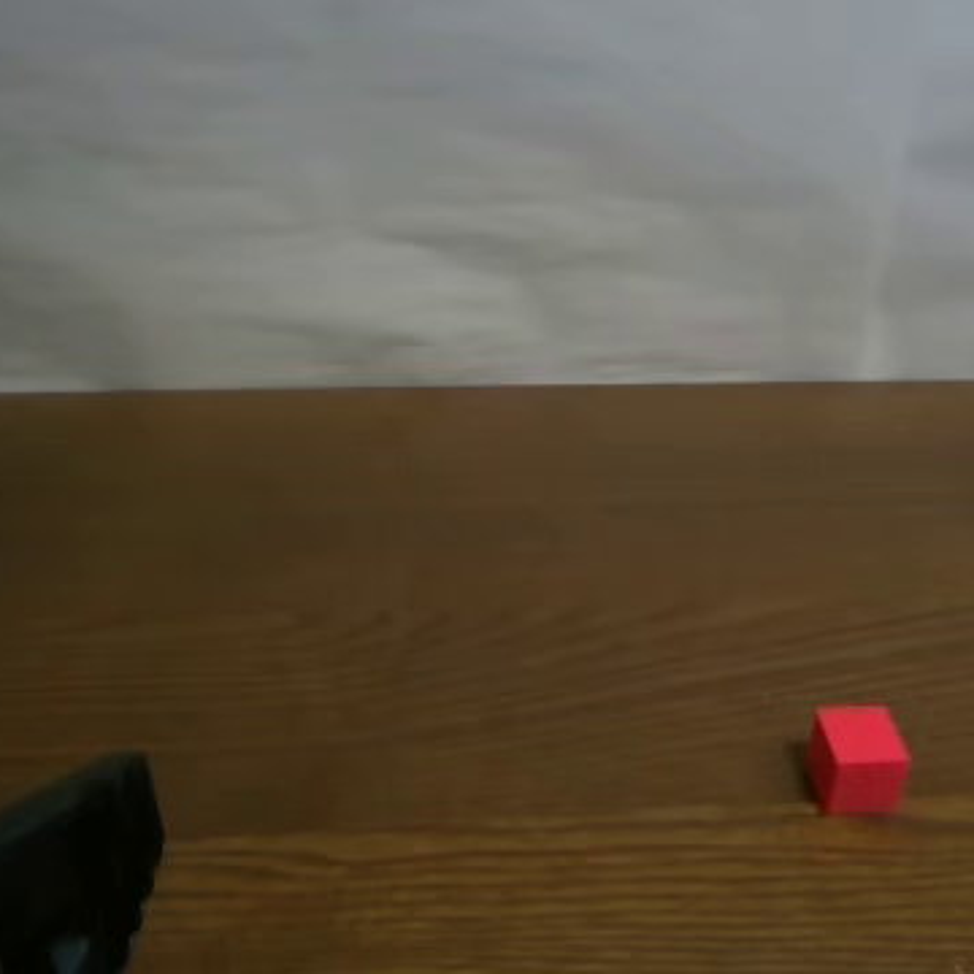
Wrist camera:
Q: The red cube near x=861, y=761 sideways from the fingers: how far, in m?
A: Right: 0.09 m.
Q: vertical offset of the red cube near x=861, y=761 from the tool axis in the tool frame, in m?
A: Down: 0.14 m.
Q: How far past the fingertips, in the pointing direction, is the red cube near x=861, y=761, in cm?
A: 16 cm.
